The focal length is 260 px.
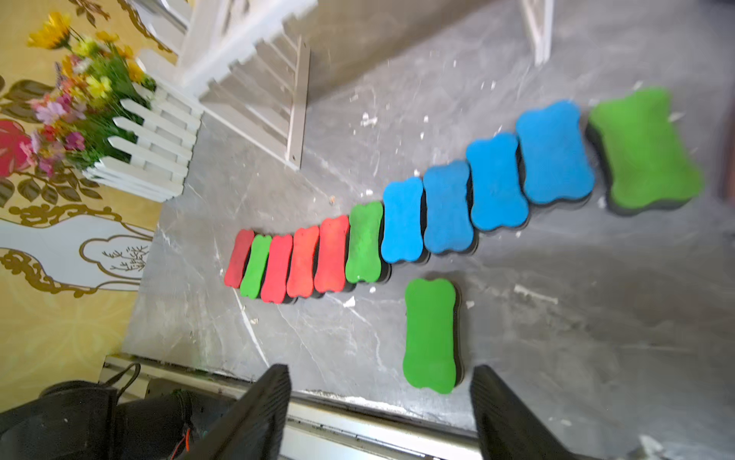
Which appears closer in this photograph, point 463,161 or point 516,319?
point 516,319

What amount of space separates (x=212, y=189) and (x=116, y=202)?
10.03 inches

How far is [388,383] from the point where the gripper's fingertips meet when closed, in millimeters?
129

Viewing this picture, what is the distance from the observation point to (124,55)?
1.515ft

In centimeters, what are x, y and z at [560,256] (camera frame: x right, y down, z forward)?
(12.4, 1.6, 17.3)

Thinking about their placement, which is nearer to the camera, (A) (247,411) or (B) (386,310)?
(A) (247,411)

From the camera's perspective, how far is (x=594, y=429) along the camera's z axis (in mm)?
144

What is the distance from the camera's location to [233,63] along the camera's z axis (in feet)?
0.671

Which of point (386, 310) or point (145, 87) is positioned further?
point (145, 87)

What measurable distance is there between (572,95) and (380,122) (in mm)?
167

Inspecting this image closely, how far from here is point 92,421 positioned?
0.226 meters

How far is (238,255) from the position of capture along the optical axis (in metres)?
0.325

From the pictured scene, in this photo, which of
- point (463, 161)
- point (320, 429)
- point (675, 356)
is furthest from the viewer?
point (320, 429)

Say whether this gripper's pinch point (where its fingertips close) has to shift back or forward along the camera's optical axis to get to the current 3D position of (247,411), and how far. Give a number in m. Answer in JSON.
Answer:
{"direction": "back", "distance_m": 0.024}

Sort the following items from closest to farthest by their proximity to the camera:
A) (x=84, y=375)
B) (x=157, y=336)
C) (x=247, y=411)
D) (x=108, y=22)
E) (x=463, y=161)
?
(x=247, y=411), (x=463, y=161), (x=157, y=336), (x=84, y=375), (x=108, y=22)

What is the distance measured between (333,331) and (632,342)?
21.2 centimetres

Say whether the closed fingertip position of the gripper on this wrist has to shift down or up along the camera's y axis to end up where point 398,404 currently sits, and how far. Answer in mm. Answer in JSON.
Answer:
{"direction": "down", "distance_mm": 74}

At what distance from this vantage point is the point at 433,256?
0.215 m

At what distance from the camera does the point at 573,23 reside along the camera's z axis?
206 millimetres

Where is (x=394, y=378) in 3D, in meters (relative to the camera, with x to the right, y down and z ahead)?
(0.015, 0.109, 0.206)

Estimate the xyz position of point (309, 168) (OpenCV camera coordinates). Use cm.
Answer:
(-8.1, -7.2, 31.9)

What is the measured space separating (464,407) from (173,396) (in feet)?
1.066

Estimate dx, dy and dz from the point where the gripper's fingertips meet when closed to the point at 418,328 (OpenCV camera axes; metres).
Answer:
(0.032, 0.017, 0.099)

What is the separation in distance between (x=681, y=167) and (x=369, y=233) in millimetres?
197

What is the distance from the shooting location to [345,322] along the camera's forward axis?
240 millimetres

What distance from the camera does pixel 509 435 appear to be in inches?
2.81

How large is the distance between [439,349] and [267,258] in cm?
20.8
